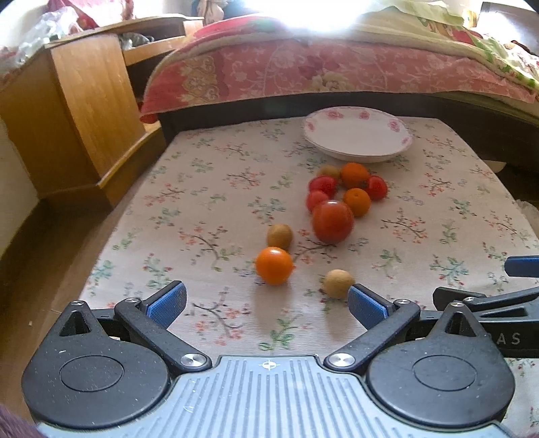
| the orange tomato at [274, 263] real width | 3.2 centimetres. |
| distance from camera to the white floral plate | 38.7 centimetres. |
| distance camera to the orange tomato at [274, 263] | 21.1 centimetres. |
